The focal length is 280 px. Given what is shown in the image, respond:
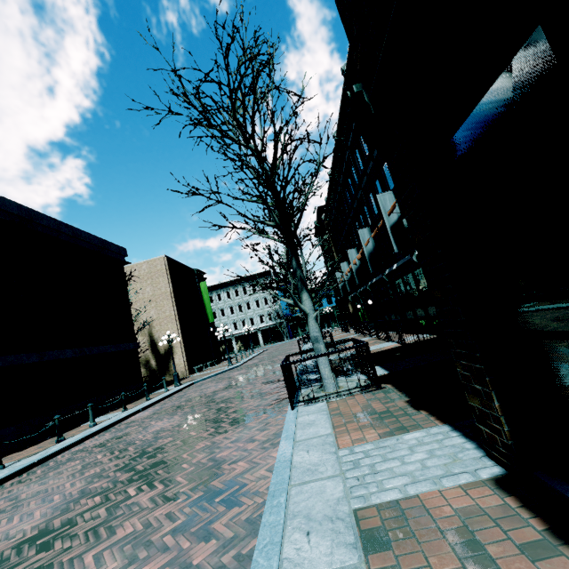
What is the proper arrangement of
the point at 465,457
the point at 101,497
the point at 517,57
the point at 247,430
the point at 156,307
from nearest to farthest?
the point at 517,57
the point at 465,457
the point at 101,497
the point at 247,430
the point at 156,307

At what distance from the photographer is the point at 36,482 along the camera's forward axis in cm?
645

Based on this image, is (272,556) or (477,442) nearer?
(272,556)

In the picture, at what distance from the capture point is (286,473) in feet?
11.8

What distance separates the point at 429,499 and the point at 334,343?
5783 mm

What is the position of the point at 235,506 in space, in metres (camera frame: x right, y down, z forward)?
(-0.60, 2.69, 3.45)

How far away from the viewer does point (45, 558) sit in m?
3.38

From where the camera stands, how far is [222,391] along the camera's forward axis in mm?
12531

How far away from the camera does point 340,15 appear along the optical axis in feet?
12.5

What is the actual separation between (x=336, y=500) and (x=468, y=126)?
11.9ft

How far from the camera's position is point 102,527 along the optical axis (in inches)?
147

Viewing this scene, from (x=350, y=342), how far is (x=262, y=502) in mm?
15154

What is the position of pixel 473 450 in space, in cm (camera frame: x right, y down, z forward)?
(204, 179, 307)

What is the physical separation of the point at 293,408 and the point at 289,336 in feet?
151

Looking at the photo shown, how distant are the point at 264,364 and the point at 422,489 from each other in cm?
1733

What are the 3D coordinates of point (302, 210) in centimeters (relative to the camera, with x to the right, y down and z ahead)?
(48, -197, 754)

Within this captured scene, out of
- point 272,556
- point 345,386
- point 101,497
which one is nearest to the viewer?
point 272,556

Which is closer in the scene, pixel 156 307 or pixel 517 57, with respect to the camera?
pixel 517 57

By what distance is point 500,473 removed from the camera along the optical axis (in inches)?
102

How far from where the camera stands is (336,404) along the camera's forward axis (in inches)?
238

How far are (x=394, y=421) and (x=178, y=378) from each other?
17135 millimetres

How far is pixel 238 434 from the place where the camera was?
612 cm

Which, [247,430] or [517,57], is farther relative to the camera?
[247,430]
